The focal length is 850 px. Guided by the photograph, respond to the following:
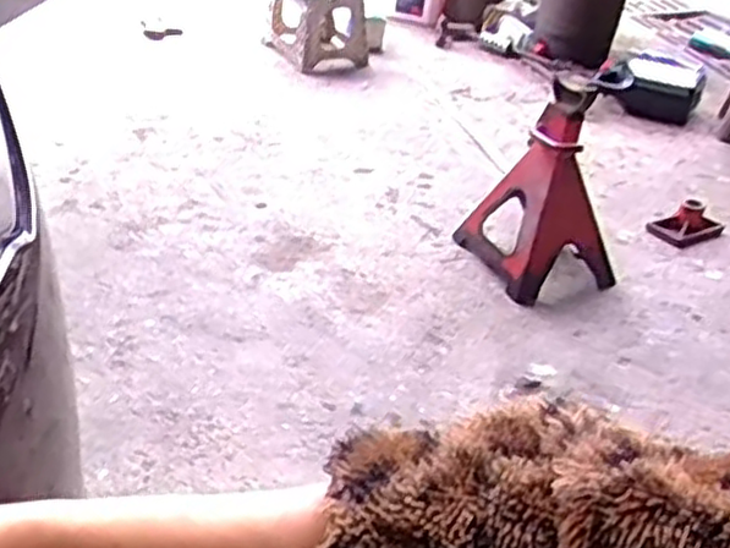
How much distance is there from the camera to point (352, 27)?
2.358 meters

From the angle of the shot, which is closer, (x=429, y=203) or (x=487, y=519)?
(x=487, y=519)

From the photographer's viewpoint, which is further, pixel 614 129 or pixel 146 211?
pixel 614 129

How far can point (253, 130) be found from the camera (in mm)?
2099

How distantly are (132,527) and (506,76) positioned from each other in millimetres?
2268

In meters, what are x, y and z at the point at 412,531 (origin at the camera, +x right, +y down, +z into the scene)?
(0.014, 0.078, 0.261)

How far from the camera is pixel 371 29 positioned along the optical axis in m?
2.385

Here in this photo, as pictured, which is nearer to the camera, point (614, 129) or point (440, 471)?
point (440, 471)

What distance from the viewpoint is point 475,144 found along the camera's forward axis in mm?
2039

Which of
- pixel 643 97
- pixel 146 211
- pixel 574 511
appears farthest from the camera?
pixel 643 97

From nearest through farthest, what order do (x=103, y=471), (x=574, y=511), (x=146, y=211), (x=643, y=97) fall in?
(x=574, y=511)
(x=103, y=471)
(x=146, y=211)
(x=643, y=97)

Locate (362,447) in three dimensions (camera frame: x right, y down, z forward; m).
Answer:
(-0.001, 0.058, 0.286)

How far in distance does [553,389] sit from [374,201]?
24.16 inches

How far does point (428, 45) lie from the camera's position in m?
2.504

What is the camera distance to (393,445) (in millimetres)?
286

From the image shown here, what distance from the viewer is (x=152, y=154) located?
1.943 metres

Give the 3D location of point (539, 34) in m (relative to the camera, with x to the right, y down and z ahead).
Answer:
(0.483, -0.661, 2.384)

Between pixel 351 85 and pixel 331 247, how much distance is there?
0.788 metres

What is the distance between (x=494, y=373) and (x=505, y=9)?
50.82 inches

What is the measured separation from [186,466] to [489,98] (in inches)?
56.74

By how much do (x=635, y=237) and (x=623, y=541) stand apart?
1583mm

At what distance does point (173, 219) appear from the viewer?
5.754 ft

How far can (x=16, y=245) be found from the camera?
0.472 m
